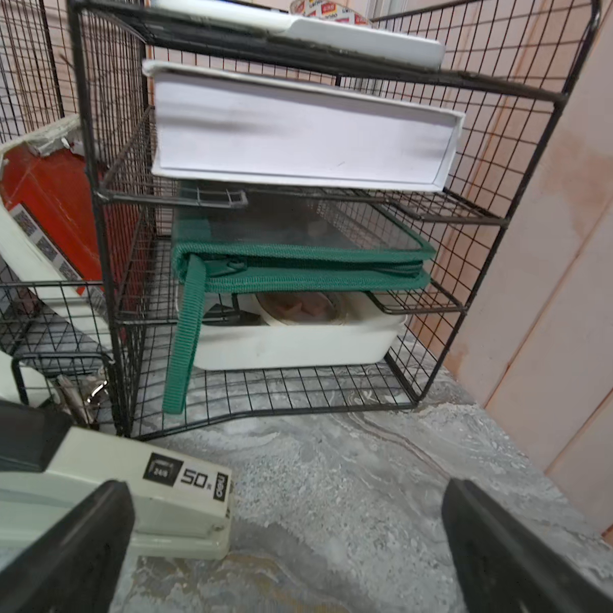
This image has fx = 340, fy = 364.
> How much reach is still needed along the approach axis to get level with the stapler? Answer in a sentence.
That'd be 3.7 centimeters.
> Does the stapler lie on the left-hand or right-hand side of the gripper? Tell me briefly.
Hmm, left.
